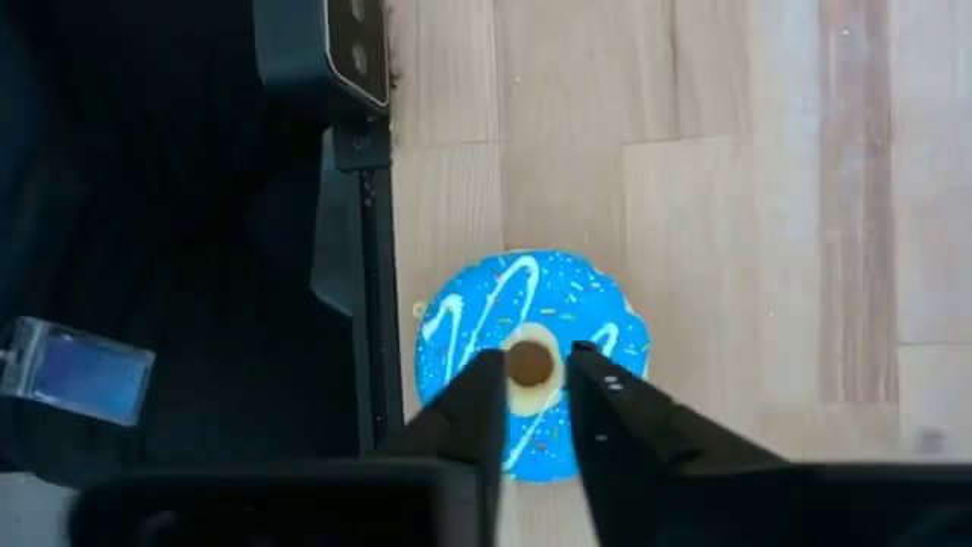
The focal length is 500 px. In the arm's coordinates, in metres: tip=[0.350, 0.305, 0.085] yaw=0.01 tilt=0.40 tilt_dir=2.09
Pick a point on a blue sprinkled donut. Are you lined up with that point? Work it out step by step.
Blue sprinkled donut: at (530, 365)
Going straight down, the gripper lands at: (553, 331)
Offset right in the image ≈ -0.008 m
Offset up in the image ≈ -0.012 m
Image right, in the arm's axes = (cos(yaw), sin(yaw)) = (cos(0.01), sin(0.01)) = (1.000, 0.010)
Image up, in the arm's axes = (-sin(yaw), cos(yaw)) = (-0.010, 1.000)
Move = offset right × image right + offset up × image up = -0.008 × (1.000, 0.010) + (-0.012) × (-0.010, 1.000) = (-0.008, -0.012) m
Target = tip + move = (0.350, 0.305) + (-0.008, -0.012) = (0.342, 0.293) m
Length of the move = √((-0.008)² + (-0.012)²) = 0.014 m
Lined up (within 0.02 m)? 0.014 < 0.02, so yes
